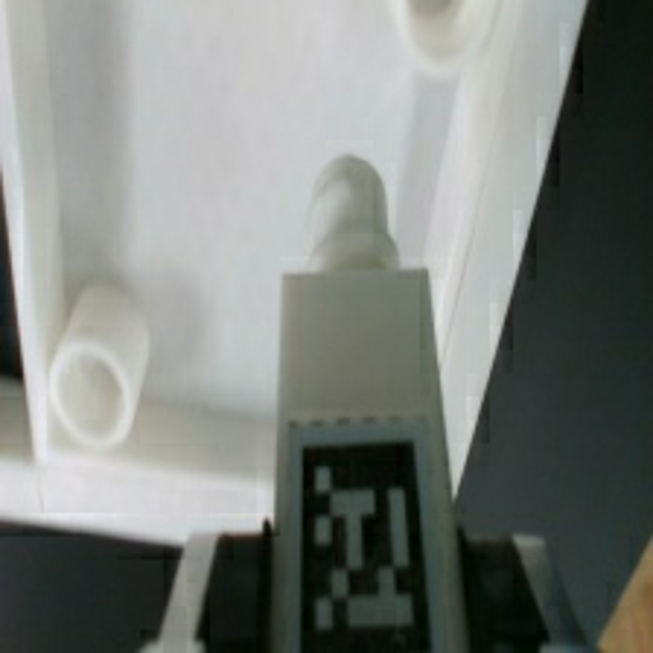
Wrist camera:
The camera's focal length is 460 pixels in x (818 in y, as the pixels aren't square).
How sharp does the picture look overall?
Blurry and low resolution
Let me know the depth of the point at <94, 558>. Answer in mm. Number only.
271
camera to the round corner socket at <100, 368> distance pls
Answer in mm. Number only.
203
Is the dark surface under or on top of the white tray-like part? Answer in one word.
Under
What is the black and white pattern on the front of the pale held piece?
It looks like a square-patterned visual marker, similar to a QR code or fiducial tag.
what's the real distance the point at <33, 307> to the tray at <205, 176>
Answer in mm. Number only.
75
